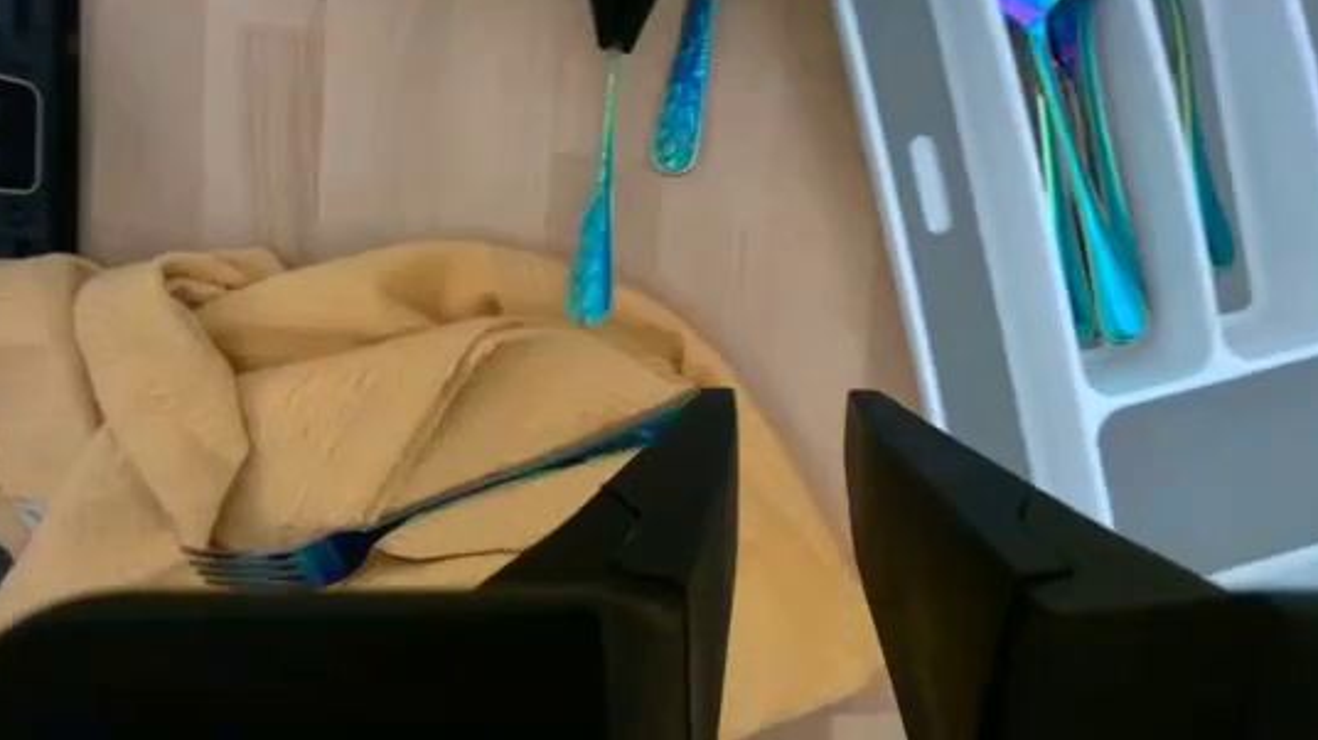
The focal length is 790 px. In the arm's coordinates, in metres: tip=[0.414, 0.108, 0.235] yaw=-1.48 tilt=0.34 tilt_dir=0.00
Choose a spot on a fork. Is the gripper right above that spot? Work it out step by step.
Fork: pixel (313, 566)
Going straight down, the gripper lands at: (728, 330)
Error right in the picture ≈ -0.160 m
Error up in the picture ≈ -0.088 m
Picture right, in the arm's axes = (cos(yaw), sin(yaw)) = (cos(-1.48), sin(-1.48)) = (0.091, -0.996)
Picture up, in the arm's axes = (-sin(yaw), cos(yaw)) = (0.996, 0.091)
Move = error right × picture right + error up × picture up = -0.160 × (0.091, -0.996) + (-0.088) × (0.996, 0.091) = (-0.102, 0.151) m
Target = tip + move = (0.414, 0.108) + (-0.102, 0.151) = (0.312, 0.259) m
Length of the move = √((-0.102)² + 0.151²) = 0.182 m
Lined up (within 0.02 m)? 0.182 ≥ 0.02, so no
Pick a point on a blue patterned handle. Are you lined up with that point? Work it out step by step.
Blue patterned handle: pixel (679, 131)
Going straight down, the gripper lands at: (728, 330)
Error right in the picture ≈ -0.021 m
Error up in the picture ≈ 0.085 m
Picture right, in the arm's axes = (cos(yaw), sin(yaw)) = (cos(-1.48), sin(-1.48)) = (0.091, -0.996)
Picture up, in the arm's axes = (-sin(yaw), cos(yaw)) = (0.996, 0.091)
Move = error right × picture right + error up × picture up = -0.021 × (0.091, -0.996) + 0.085 × (0.996, 0.091) = (0.083, 0.029) m
Target = tip + move = (0.414, 0.108) + (0.083, 0.029) = (0.497, 0.137) m
Length of the move = √(0.083² + 0.029²) = 0.088 m
Lined up (within 0.02 m)? 0.088 ≥ 0.02, so no
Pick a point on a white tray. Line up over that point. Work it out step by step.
White tray: pixel (1274, 438)
Going straight down, the gripper lands at: (728, 330)
Error right in the picture ≈ 0.256 m
Error up in the picture ≈ -0.050 m
Picture right, in the arm's axes = (cos(yaw), sin(yaw)) = (cos(-1.48), sin(-1.48)) = (0.091, -0.996)
Picture up, in the arm's axes = (-sin(yaw), cos(yaw)) = (0.996, 0.091)
Move = error right × picture right + error up × picture up = 0.256 × (0.091, -0.996) + (-0.050) × (0.996, 0.091) = (-0.027, -0.260) m
Target = tip + move = (0.414, 0.108) + (-0.027, -0.260) = (0.387, -0.152) m
Length of the move = √((-0.027)² + (-0.260)²) = 0.261 m
Lined up before moving (within 0.02 m)? 0.261 ≥ 0.02, so no
